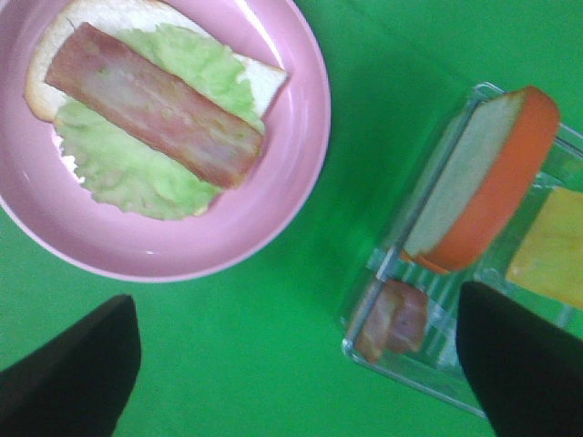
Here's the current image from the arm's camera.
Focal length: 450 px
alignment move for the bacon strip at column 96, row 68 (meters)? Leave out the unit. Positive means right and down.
-0.107, -0.050
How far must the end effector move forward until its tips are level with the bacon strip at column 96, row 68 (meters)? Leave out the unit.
0.172
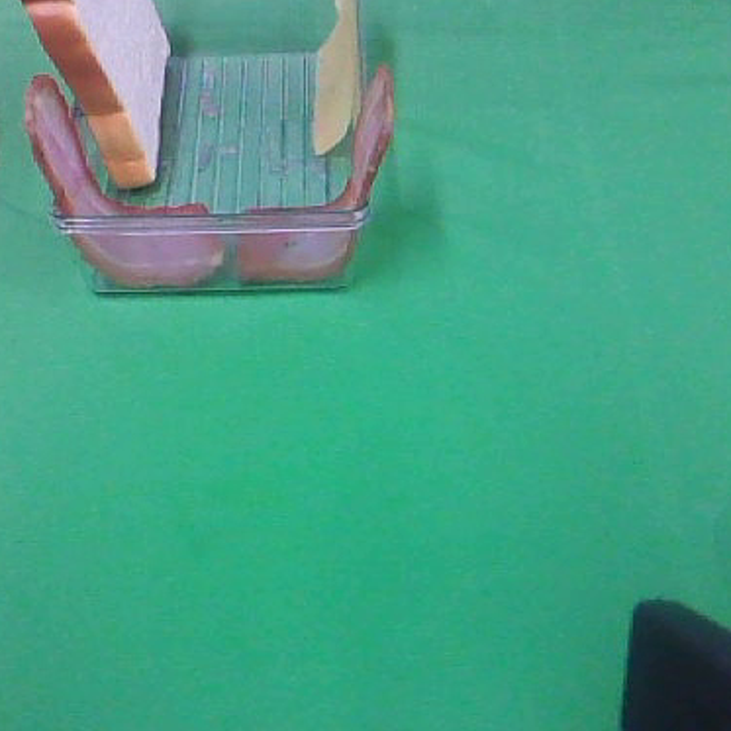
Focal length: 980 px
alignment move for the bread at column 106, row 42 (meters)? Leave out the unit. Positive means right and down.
-0.058, -0.076
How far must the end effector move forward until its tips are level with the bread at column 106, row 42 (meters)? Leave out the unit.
0.362
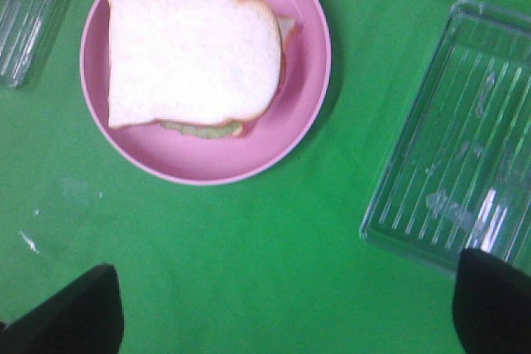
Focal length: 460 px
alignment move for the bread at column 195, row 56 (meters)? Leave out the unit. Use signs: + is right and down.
-0.057, -0.027
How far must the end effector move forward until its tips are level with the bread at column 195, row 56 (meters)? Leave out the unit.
0.253
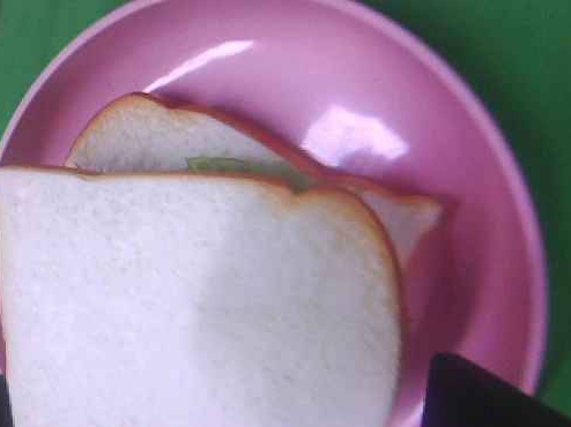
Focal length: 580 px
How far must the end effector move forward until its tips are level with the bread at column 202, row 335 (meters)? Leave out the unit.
0.054
